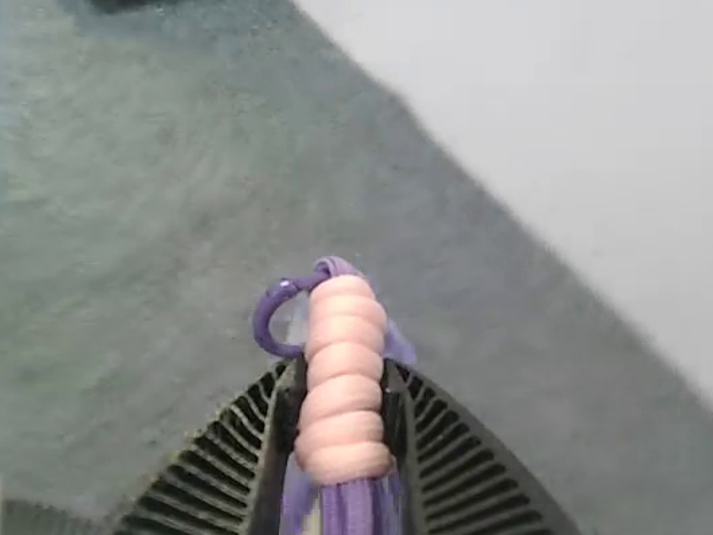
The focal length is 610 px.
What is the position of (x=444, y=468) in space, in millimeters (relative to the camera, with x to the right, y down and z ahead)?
(14, 32, 96)

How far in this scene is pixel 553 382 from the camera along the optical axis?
0.431 m

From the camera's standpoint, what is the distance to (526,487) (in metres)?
0.088

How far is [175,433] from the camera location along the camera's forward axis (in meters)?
0.348

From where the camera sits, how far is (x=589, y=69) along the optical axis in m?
0.403

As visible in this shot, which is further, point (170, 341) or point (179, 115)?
point (179, 115)

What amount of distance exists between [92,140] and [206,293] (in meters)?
0.138

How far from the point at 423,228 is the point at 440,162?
0.074m

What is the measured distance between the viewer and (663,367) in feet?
1.521

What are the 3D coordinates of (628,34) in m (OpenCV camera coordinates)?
(0.170, -0.146, 0.376)

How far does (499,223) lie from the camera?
49.7cm

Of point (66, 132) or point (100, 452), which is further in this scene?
point (66, 132)

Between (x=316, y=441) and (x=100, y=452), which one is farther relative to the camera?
(x=100, y=452)

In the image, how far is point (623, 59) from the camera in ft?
1.264

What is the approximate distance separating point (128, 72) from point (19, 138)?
0.316 feet

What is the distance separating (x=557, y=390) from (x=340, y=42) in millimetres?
353

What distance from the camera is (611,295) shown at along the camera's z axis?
482 millimetres
